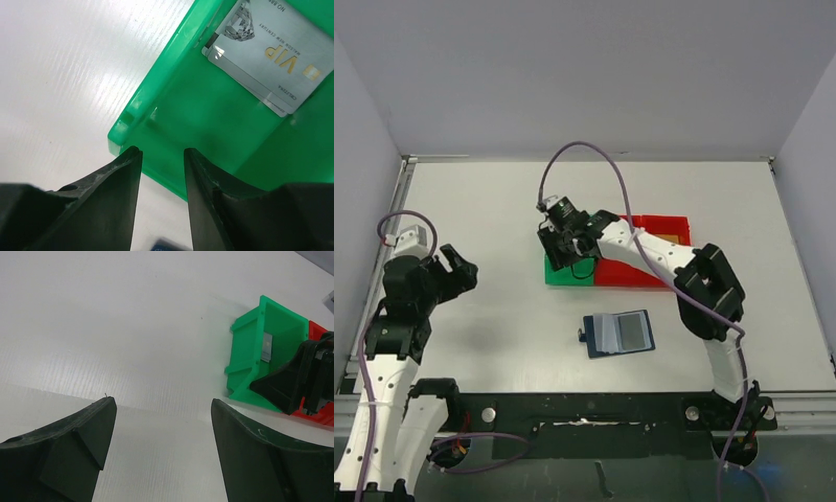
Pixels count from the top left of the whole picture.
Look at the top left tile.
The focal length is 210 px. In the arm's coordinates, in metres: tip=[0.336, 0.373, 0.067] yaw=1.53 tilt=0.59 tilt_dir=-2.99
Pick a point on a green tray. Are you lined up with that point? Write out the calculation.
Green tray: at (208, 131)
Going straight down, the gripper lands at: (167, 133)
Gap right in the picture ≈ 0.037 m
Gap up in the picture ≈ 0.003 m
Picture right, in the arm's axes = (cos(yaw), sin(yaw)) = (cos(1.53), sin(1.53)) = (0.041, 0.999)
Picture up, in the arm's axes = (-sin(yaw), cos(yaw)) = (-0.999, 0.041)
Move = gap right × picture right + gap up × picture up = 0.037 × (0.041, 0.999) + 0.003 × (-0.999, 0.041) = (-0.001, 0.037) m
New position = tip + move = (0.336, 0.373) + (-0.001, 0.037) = (0.335, 0.410) m
Length of the move = √((-0.001)² + 0.037²) = 0.037 m
Lined up (within 0.02 m)? 0.037 ≥ 0.02, so no
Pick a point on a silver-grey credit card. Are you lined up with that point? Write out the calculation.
Silver-grey credit card: at (266, 53)
Going straight down, the gripper lands at: (167, 133)
Gap right in the picture ≈ 0.075 m
Gap up in the picture ≈ 0.068 m
Picture right, in the arm's axes = (cos(yaw), sin(yaw)) = (cos(1.53), sin(1.53)) = (0.041, 0.999)
Picture up, in the arm's axes = (-sin(yaw), cos(yaw)) = (-0.999, 0.041)
Move = gap right × picture right + gap up × picture up = 0.075 × (0.041, 0.999) + 0.068 × (-0.999, 0.041) = (-0.065, 0.078) m
New position = tip + move = (0.336, 0.373) + (-0.065, 0.078) = (0.271, 0.451) m
Length of the move = √((-0.065)² + 0.078²) = 0.102 m
Lined up (within 0.02 m)? 0.102 ≥ 0.02, so no
